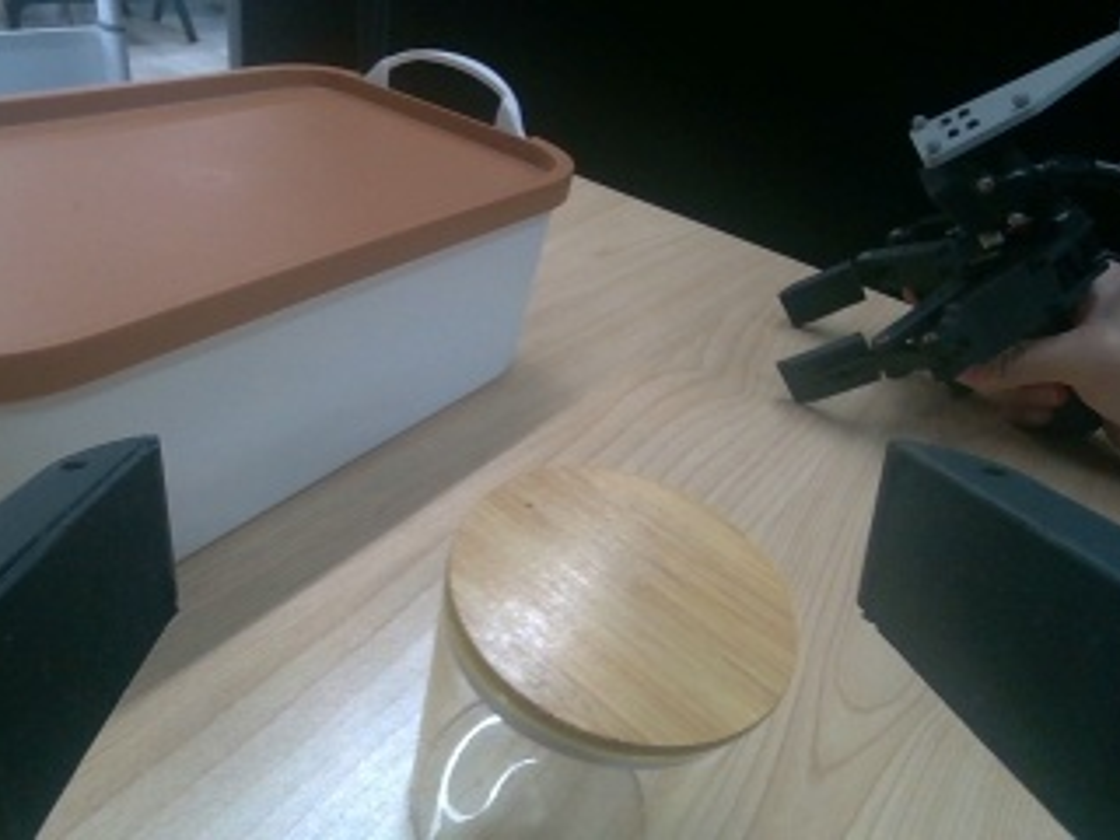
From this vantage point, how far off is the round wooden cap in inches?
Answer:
5.6 inches
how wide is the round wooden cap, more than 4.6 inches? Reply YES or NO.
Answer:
NO
